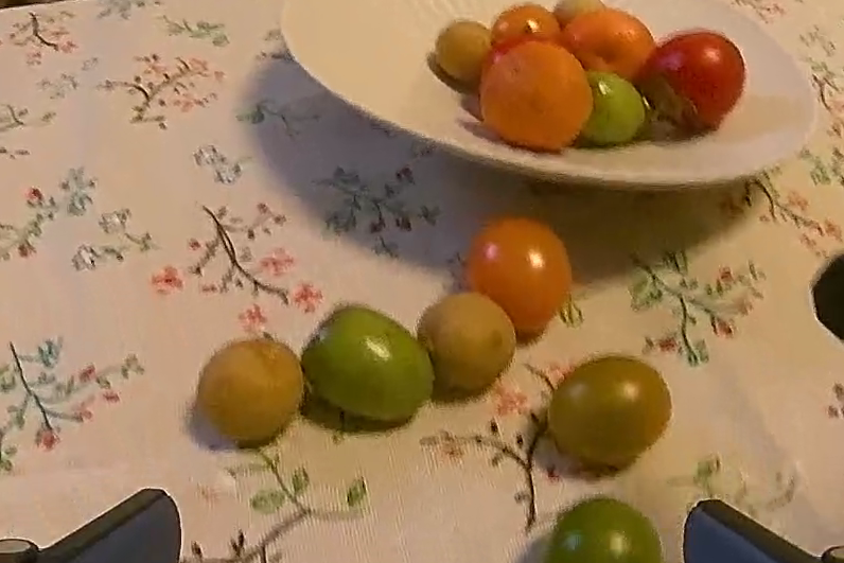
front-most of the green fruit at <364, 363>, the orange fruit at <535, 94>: The green fruit
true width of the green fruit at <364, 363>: 3.2cm
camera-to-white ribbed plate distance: 30.4cm
